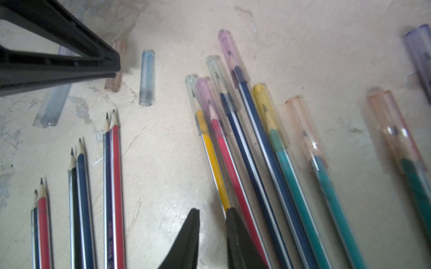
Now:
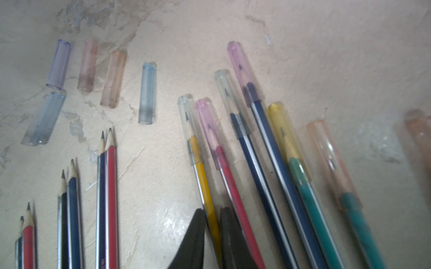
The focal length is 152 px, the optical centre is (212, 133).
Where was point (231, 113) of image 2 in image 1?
[221, 93]
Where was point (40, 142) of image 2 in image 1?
[50, 124]
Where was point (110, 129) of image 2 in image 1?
[114, 110]
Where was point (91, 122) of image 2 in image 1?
[96, 105]
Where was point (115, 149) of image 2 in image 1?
[119, 128]
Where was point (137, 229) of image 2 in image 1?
[140, 196]
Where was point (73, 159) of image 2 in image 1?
[80, 139]
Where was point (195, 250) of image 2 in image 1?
on the gripper
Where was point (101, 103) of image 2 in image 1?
[105, 88]
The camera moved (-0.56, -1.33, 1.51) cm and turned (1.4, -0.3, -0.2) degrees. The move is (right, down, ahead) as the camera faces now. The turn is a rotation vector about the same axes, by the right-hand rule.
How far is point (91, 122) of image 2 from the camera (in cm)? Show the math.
Same point in image 1: (96, 105)
Lens distortion: small
With the camera's turn undone = (96, 105) rotated by (-1.4, 0.3, 0.2) degrees = (98, 109)
Shift in y = 109 - 122 = -13 px
Pixels from centre = 109 - 133 = -24 px
Depth = (focal length * move down - pixels from centre * move ahead) / shift = (152 * (-1.33) - (-24) * 1.51) / (-13) = (-202.16 - (-36.24)) / (-13) = -165.92 / (-13) = 12.8 cm
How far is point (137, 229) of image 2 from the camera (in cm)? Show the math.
Same point in image 1: (140, 196)
Lens distortion: small, but non-square pixels can throw off triangulation
Depth ≈ 11.1 cm
